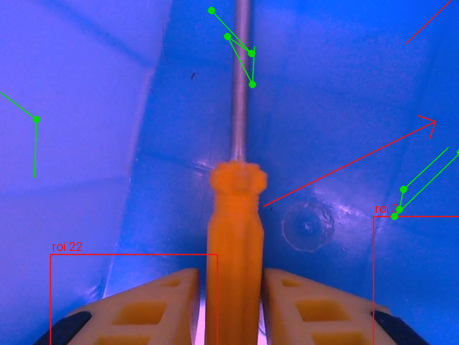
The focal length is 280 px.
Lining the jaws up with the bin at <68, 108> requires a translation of 0.037 m left and 0.059 m up.
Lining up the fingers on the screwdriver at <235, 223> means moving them 0.001 m right and 0.027 m up.
